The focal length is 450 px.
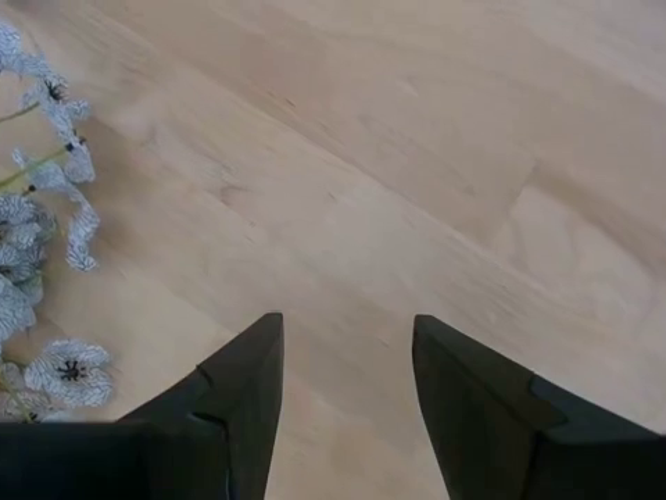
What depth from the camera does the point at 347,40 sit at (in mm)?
209

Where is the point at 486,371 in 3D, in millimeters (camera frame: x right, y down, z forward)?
(26, 20, 76)

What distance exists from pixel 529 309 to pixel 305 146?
0.121 meters

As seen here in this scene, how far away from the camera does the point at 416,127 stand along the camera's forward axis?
0.203 m

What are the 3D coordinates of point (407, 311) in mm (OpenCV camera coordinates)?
(32, 27, 195)

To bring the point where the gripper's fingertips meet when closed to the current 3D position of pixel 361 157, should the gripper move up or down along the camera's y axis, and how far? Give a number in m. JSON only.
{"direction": "up", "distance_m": 0.061}

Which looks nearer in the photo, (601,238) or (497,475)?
(497,475)

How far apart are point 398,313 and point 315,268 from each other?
4.1 centimetres

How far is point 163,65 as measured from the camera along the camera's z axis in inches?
8.39

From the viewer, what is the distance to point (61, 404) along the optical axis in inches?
7.86

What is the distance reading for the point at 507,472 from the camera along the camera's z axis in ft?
0.216

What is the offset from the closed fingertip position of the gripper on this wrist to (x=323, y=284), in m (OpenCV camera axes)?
(-0.009, -0.004, 0.089)

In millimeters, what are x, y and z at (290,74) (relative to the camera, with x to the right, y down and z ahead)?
(-20, -83, 209)

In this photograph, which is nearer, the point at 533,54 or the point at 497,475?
the point at 497,475

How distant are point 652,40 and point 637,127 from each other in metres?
0.039

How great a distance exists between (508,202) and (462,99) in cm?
5.0

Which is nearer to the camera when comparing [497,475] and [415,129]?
[497,475]

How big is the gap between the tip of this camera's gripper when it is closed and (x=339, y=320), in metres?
0.088

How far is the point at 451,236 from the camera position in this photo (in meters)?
0.198

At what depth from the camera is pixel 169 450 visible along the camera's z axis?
0.124 feet

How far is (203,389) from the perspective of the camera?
64mm

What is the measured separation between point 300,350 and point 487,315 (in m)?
0.082

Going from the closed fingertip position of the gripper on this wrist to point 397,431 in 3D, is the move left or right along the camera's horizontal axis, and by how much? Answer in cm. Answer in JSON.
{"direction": "right", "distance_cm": 2.3}

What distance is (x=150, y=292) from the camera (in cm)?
20.3

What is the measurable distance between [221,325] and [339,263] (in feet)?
0.198
